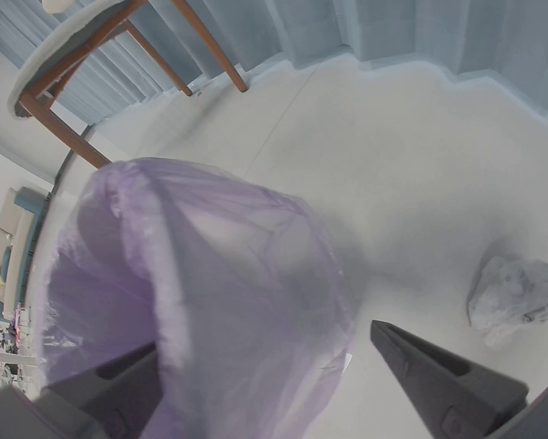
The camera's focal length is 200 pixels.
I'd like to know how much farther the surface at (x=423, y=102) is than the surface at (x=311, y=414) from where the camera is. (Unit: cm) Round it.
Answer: 11 cm
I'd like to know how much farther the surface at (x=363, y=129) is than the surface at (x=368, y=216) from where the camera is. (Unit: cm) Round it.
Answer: 6 cm
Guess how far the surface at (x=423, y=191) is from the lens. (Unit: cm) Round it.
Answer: 24 cm
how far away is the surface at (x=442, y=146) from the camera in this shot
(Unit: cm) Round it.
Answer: 25 cm
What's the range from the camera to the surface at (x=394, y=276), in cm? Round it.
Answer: 22 cm
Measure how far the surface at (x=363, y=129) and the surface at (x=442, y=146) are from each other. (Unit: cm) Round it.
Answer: 14 cm
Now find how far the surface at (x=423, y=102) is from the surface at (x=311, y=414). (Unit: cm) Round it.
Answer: 55 cm
